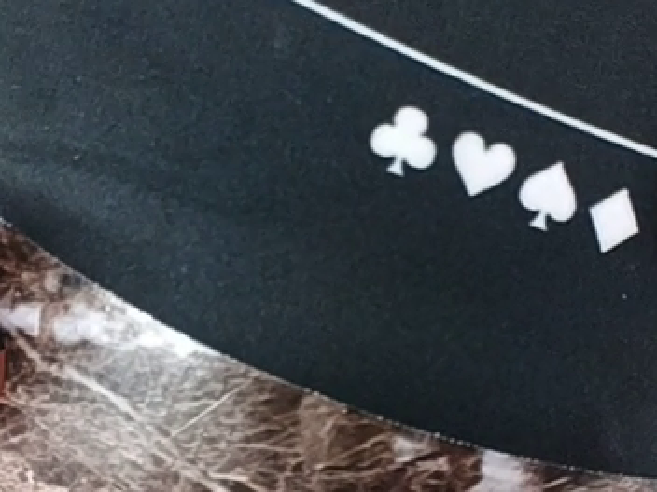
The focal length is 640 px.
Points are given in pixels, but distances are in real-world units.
Estimate the distance that separates the spot at pixel [432, 183] and the spot at pixel [196, 466]. -> 2.3 inches.
What's the 3D distance the spot at pixel [36, 43] to the spot at pixel [363, 336]? -> 2.6 inches.
Say the depth of the spot at pixel [196, 466]. -> 3.9 inches.
Are the camera and the spot at pixel [221, 25] separated by more than 1.4 inches? True or false? -> True.
i need the depth for the spot at pixel [363, 336] -> 3.6 inches.
